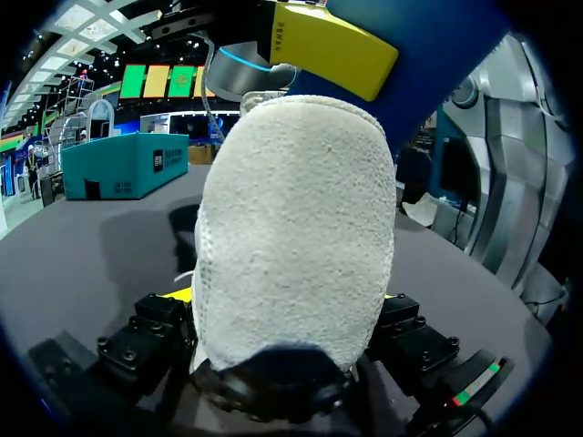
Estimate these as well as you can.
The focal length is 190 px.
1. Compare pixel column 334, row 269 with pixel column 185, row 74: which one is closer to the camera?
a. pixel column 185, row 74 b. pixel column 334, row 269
b. pixel column 334, row 269
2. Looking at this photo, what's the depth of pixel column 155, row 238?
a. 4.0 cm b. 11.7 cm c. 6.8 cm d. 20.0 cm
d. 20.0 cm
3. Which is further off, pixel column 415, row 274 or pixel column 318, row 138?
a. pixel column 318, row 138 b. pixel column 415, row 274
b. pixel column 415, row 274
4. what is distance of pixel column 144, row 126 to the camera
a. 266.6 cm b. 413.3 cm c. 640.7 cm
b. 413.3 cm
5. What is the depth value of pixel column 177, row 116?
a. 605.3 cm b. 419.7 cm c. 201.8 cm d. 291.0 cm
b. 419.7 cm
